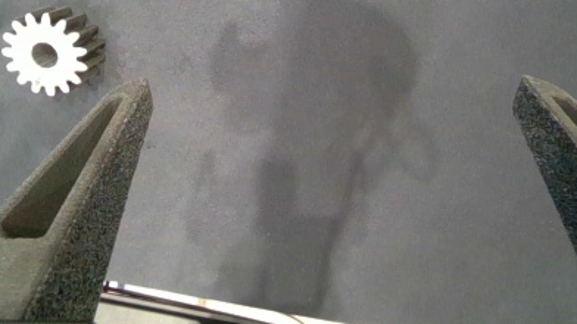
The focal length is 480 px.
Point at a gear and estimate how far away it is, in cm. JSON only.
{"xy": [55, 53], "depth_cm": 29.4}
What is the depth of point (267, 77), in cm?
31.4
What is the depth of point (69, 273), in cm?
7.9
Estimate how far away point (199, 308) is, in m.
0.433
